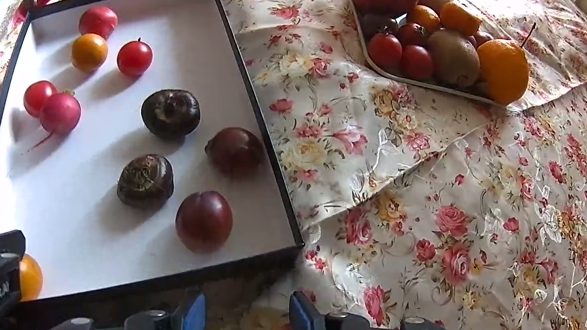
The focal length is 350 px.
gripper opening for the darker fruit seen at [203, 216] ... 3.6 cm
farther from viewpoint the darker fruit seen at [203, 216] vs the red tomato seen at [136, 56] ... the red tomato
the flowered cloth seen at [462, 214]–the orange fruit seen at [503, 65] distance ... 17.4 cm
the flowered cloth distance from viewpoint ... 23.5 cm
